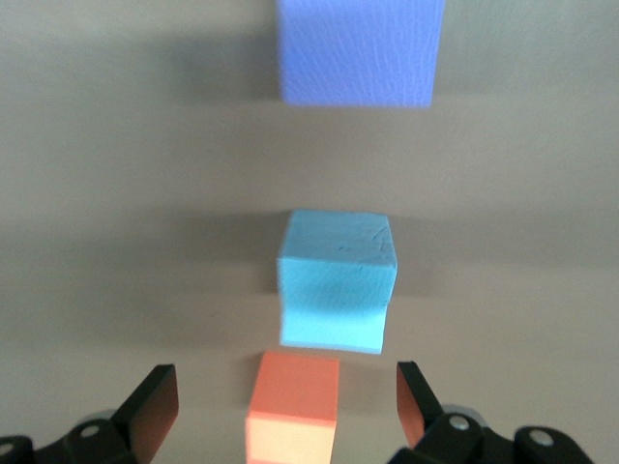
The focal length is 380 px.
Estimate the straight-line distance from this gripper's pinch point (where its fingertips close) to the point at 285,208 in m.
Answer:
0.12

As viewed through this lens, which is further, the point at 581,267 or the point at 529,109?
the point at 581,267

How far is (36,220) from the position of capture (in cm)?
27.3

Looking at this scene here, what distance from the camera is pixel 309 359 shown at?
312mm

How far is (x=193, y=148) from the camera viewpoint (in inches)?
9.27

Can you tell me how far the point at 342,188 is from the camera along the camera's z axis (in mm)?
240

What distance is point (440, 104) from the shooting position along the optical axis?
20.9 centimetres

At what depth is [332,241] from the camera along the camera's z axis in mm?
212

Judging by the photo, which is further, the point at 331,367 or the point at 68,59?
the point at 331,367

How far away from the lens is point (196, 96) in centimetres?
22.0

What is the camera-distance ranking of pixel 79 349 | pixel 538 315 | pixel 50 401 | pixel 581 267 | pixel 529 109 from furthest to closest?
pixel 50 401
pixel 79 349
pixel 538 315
pixel 581 267
pixel 529 109

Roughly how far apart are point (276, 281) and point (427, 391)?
171 millimetres

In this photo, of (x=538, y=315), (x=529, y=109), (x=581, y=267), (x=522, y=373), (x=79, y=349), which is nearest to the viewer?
(x=529, y=109)

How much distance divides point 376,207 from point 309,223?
46 millimetres

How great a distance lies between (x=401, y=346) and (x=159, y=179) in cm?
22.2

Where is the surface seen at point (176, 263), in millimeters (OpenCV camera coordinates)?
(-102, 22, 281)

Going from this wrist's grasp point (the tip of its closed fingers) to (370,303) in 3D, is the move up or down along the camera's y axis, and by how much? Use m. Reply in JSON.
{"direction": "up", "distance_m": 0.023}

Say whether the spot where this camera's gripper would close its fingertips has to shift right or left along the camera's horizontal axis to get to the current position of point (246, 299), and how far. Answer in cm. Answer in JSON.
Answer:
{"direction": "left", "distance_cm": 4.0}

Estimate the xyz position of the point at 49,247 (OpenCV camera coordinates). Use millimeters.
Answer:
(-201, 11, 284)

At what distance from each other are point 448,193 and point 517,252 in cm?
6.7

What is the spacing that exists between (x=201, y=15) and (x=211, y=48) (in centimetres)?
1.6

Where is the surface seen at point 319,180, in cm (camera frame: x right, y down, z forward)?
(0.5, -3.4, 23.8)

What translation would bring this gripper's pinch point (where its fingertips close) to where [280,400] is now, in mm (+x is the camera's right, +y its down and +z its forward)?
(-12, 64, 112)

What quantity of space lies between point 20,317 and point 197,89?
0.27 metres

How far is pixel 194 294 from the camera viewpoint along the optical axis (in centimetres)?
29.4

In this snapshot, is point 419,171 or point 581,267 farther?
point 581,267

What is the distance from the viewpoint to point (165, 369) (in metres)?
0.14
